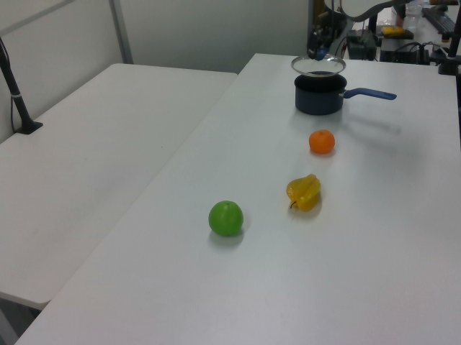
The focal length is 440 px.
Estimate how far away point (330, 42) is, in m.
1.36
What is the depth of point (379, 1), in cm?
102.1
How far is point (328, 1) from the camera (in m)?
1.21
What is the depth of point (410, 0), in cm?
98.3
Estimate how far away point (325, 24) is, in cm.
125.6
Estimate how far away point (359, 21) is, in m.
1.09
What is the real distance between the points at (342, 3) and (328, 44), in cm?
29.4
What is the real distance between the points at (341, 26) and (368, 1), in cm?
22.3
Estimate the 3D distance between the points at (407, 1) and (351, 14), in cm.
13.4
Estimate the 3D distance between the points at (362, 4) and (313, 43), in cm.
25.2
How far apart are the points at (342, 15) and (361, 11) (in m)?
0.18
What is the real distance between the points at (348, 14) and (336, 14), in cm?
15.7
